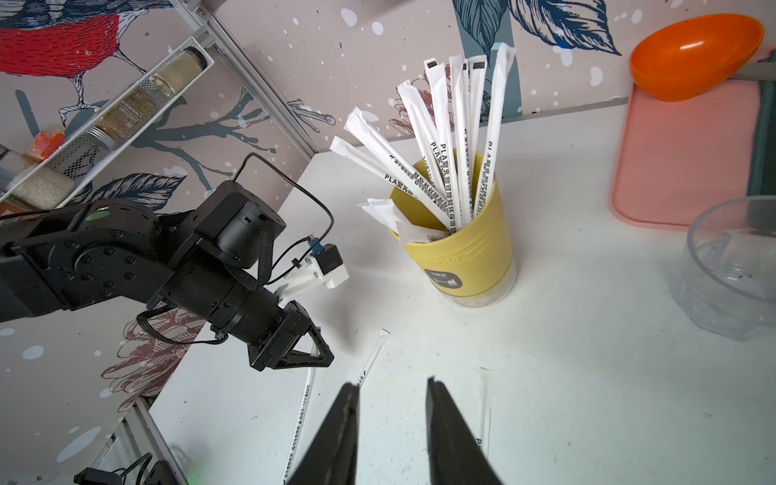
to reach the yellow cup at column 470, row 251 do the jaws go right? yes
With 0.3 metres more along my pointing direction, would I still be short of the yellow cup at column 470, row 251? no
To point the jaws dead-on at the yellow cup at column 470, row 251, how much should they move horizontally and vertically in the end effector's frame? 0.073 metres right / 0.034 metres down
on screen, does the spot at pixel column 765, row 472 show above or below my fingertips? below
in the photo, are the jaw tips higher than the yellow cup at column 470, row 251 no
